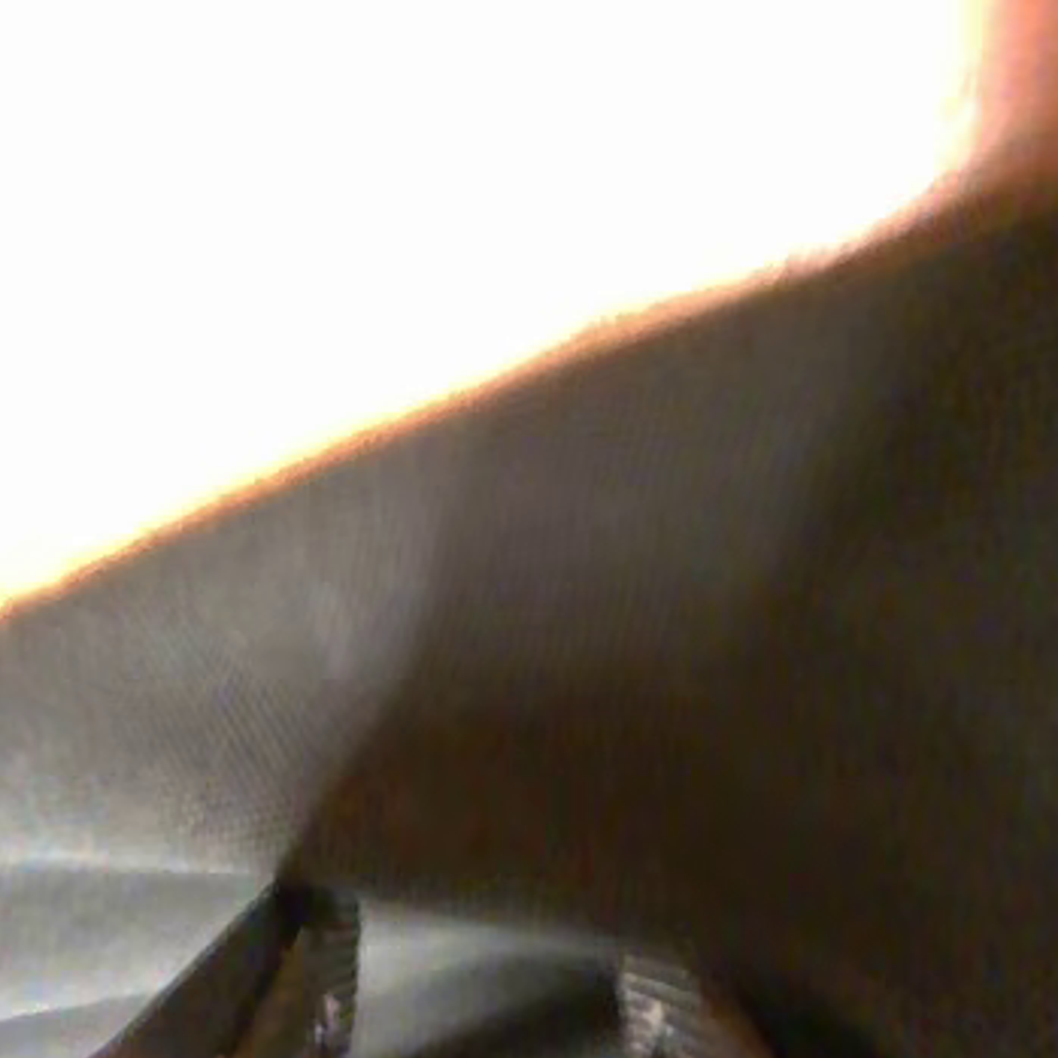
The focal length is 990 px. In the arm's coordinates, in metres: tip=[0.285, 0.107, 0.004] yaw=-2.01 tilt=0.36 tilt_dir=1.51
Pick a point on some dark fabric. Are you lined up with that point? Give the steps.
Dark fabric: at (832, 656)
Spot straight below the gripper: (569, 713)
Gap right in the picture ≈ 0.028 m
Gap up in the picture ≈ 0.009 m
Picture right, in the arm's axes = (cos(yaw), sin(yaw)) = (cos(-2.01), sin(-2.01)) = (-0.425, -0.905)
Picture up, in the arm's axes = (-sin(yaw), cos(yaw)) = (0.905, -0.425)
Move = gap right * picture right + gap up * picture up = 0.028 * (-0.425, -0.905) + 0.009 * (0.905, -0.425) = (-0.004, -0.029) m
Goal = tip + move = (0.285, 0.107) + (-0.004, -0.029) = (0.281, 0.078) m
Distance to move = sqrt((-0.004)^2 + (-0.029)^2) = 0.029 m
Lined up (within 0.02 m)? 0.029 >= 0.02, so no
